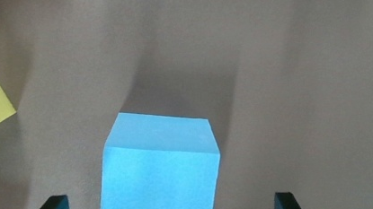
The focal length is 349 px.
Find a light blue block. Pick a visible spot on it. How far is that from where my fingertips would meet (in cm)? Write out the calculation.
Where the fingertips would meet: at (172, 199), depth ≈ 16.4 cm
Light blue block: at (159, 184), depth ≈ 16.6 cm
Ahead = object depth − fingertip depth = 16.6 − 16.4 = 0.2 cm
Right of the fingertips ≈ -0.6 cm
Down from the fingertips ≈ -0.7 cm
Distance = √(ahead² + right² + down²) = √(0.2² + (-0.6)² + (-0.7)²) = 0.9 cm
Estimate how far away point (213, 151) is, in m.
0.170
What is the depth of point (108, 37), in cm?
22.0
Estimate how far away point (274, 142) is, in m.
0.240
